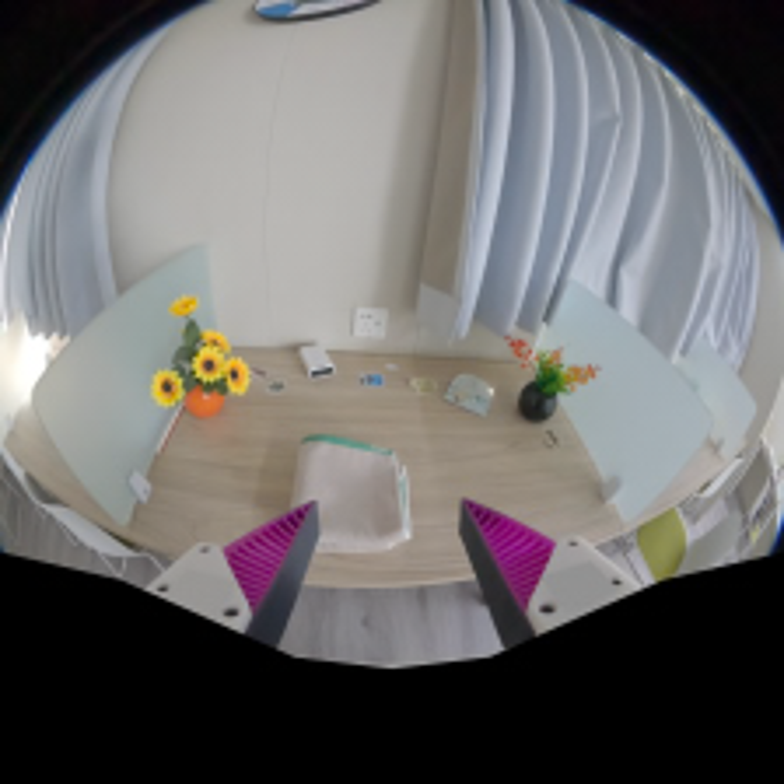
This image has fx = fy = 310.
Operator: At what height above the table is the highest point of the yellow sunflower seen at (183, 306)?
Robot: 27 cm
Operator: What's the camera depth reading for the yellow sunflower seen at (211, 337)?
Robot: 52 cm
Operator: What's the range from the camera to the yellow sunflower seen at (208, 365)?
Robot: 48 cm
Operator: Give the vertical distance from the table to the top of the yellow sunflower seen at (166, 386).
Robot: 18 cm
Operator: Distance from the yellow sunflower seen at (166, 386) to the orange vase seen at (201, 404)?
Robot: 12 cm
